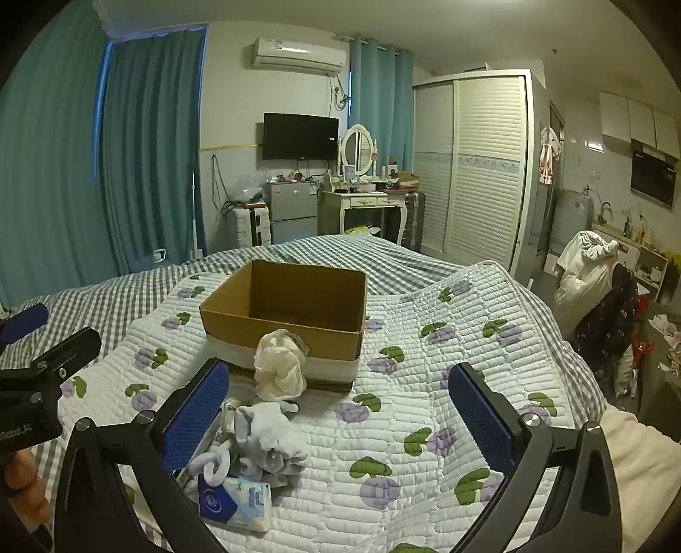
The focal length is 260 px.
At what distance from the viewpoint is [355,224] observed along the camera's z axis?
2.52 m

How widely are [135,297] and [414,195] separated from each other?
250.1cm

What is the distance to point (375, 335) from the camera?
0.47 metres

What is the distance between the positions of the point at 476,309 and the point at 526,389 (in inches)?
7.30

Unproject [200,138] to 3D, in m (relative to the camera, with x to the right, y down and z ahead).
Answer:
(-1.149, -1.213, 1.696)

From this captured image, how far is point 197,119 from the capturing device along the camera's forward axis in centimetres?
161.0

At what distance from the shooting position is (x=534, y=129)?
141.6cm

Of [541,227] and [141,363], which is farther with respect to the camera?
[541,227]

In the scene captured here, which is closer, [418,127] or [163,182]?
[163,182]

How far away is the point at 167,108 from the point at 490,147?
2.79 metres

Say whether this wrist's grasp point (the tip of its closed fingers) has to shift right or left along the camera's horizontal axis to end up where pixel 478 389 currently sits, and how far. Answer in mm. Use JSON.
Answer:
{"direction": "right", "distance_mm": 50}

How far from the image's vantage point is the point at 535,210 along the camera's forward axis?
71.79 inches

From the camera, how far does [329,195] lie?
2.21 m

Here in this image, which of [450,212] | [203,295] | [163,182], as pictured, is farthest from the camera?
[450,212]

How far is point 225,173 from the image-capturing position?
191.7cm

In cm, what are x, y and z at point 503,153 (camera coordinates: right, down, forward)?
(140.5, -114.0, 172.6)

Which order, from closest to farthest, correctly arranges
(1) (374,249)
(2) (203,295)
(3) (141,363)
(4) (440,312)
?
(3) (141,363)
(4) (440,312)
(2) (203,295)
(1) (374,249)

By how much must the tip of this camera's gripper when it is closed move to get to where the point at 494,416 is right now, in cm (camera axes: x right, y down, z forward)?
(4.9, 0.6, -6.2)

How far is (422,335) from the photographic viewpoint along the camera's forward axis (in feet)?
1.45

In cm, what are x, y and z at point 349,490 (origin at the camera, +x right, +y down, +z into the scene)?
(1.0, 21.2, 21.1)

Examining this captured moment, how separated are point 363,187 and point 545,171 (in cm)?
178.2

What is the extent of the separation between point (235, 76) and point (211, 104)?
332 mm

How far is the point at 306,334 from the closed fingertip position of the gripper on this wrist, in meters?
0.18

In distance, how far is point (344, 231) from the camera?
224.0 centimetres

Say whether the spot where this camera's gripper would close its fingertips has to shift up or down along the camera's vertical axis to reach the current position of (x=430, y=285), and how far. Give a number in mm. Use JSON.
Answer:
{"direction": "up", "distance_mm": 37}

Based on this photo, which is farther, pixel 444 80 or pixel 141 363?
pixel 444 80

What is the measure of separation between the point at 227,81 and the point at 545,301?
11.261 ft
